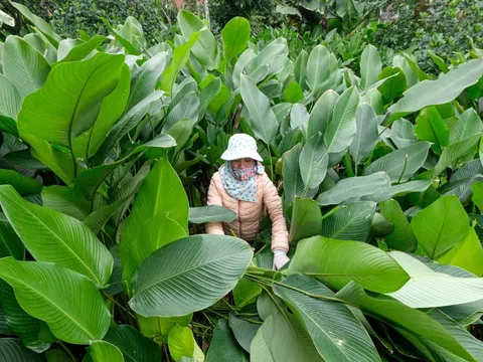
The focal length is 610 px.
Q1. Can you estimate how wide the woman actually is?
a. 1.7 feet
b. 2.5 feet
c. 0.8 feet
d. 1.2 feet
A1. a. 1.7 feet

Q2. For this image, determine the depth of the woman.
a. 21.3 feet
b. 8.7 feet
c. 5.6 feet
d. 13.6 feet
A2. d. 13.6 feet

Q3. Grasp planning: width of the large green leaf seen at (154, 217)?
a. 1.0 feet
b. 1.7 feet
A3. a. 1.0 feet

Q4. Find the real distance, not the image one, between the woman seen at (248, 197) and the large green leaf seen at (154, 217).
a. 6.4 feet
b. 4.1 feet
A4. b. 4.1 feet

